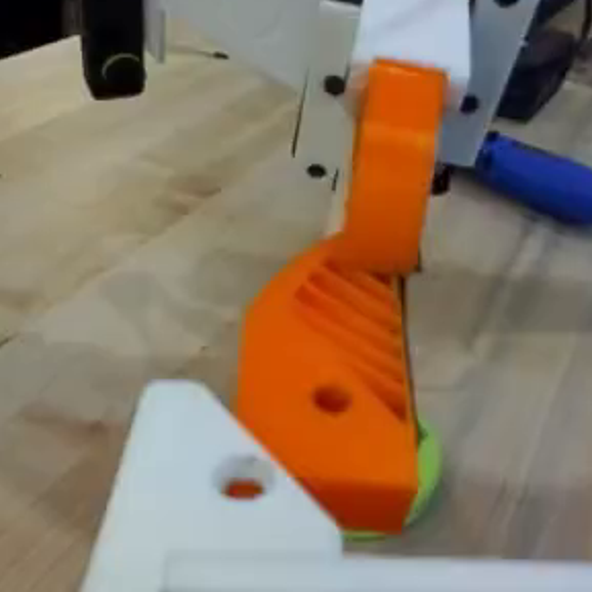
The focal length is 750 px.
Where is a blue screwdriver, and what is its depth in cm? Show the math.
Location: (550, 183)
Edge pixels: (548, 214), (571, 161)
Span in the image = √((571 - 548)² + (214 - 161)²) = 58 px
Physical span ≈ 4.5 cm
Distance from the camera = focal length · physical span / span in the image = 750 · 4.5 / 58 = 58.2 cm
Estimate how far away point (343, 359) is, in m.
0.162
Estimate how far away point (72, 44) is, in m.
0.797
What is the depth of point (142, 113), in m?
0.680
